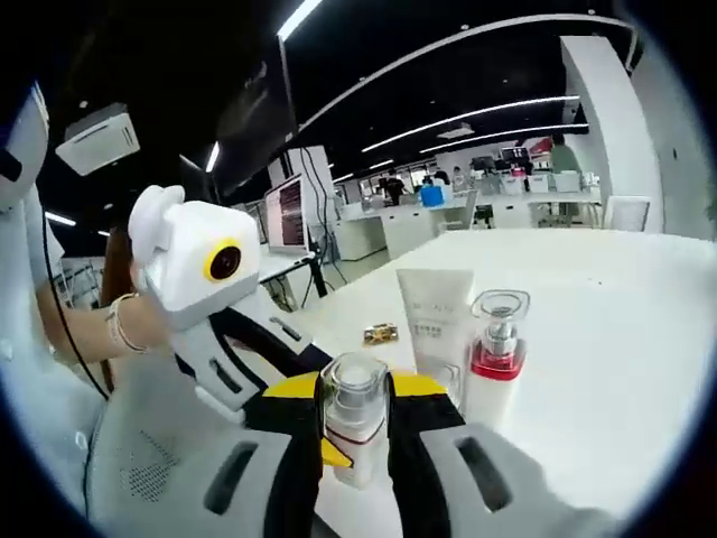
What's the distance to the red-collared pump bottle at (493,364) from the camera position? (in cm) The z-distance from the camera to the red-collared pump bottle at (493,364) is 13 centimeters.
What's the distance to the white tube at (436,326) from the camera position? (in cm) The z-distance from the camera to the white tube at (436,326) is 16 centimeters.
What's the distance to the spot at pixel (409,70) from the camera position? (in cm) The z-distance from the camera to the spot at pixel (409,70) is 230 centimeters.
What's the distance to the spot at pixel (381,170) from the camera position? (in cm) The z-distance from the camera to the spot at pixel (381,170) is 527 centimeters.
